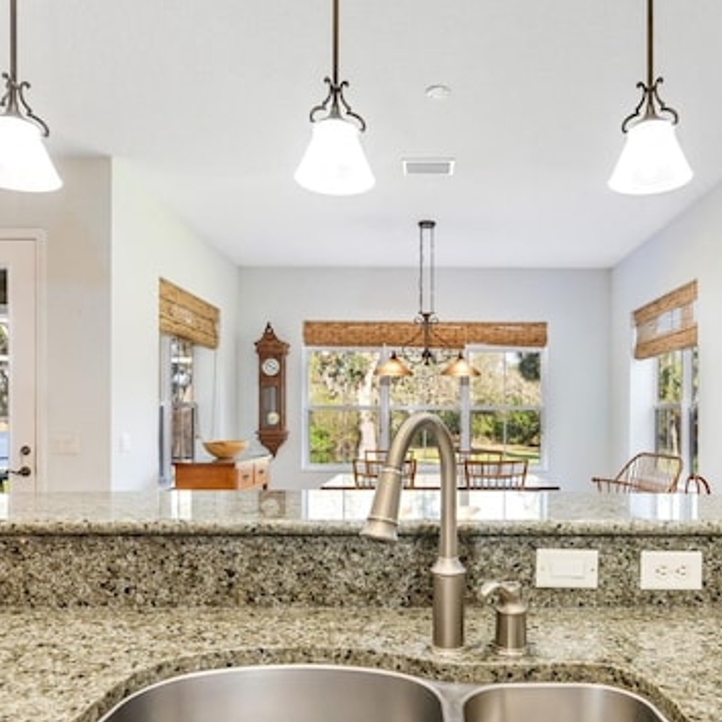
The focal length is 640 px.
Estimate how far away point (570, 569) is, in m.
1.161
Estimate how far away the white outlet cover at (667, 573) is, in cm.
115.8
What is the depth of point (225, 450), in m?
4.332
